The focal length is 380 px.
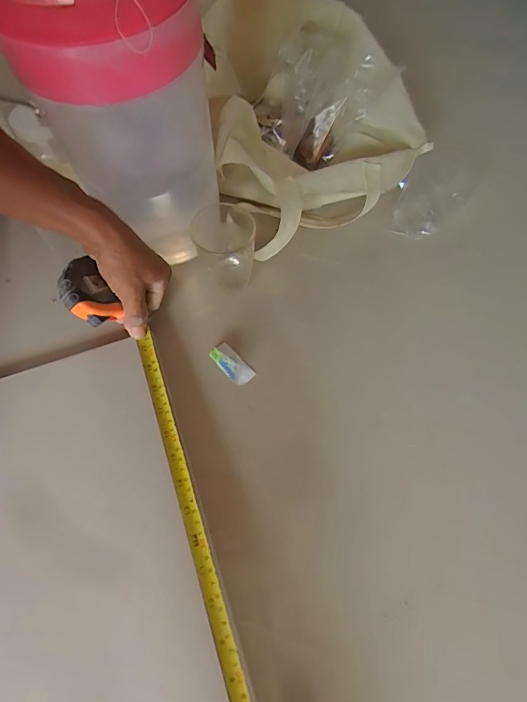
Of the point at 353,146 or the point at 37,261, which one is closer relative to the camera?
the point at 37,261

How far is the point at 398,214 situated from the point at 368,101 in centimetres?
16.6

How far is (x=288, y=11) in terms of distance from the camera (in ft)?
1.761

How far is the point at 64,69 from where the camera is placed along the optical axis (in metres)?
0.270

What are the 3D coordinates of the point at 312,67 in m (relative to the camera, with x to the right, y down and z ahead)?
(0.065, -0.374, 0.503)

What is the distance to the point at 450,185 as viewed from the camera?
1.666 ft

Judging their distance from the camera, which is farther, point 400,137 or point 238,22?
point 238,22

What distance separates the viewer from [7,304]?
0.451m

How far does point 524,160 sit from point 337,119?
0.269 meters

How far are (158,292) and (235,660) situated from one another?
342 mm

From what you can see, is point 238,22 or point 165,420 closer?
point 165,420

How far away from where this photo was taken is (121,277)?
0.375 meters

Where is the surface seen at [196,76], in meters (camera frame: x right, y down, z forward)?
(-0.060, -0.246, 0.342)

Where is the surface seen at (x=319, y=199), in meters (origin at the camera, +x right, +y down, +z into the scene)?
(0.072, -0.194, 0.487)

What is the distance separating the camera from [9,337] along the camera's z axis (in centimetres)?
44.0

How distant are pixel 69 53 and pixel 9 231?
0.917 feet

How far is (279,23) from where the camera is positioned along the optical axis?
55.6 cm

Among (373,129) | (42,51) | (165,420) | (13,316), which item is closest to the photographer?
(42,51)

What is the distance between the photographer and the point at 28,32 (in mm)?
261

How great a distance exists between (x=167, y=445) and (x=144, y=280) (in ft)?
0.544

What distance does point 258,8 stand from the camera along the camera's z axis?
53.8cm

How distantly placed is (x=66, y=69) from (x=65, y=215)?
108 mm

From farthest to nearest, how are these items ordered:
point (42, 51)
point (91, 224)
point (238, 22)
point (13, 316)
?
point (238, 22) > point (13, 316) > point (91, 224) > point (42, 51)
